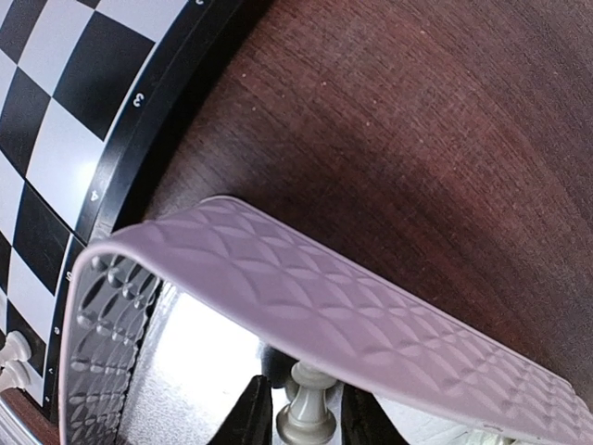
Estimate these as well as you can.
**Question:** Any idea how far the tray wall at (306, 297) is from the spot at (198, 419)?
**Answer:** Approx. 9.5 cm.

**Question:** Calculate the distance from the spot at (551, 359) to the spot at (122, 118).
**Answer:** Approx. 16.6 cm.

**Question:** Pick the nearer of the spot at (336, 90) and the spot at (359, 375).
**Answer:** The spot at (359, 375).

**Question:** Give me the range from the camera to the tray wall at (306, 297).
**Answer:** Approx. 5.6 cm.

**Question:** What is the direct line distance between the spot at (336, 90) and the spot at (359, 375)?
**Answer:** Approx. 6.9 cm.

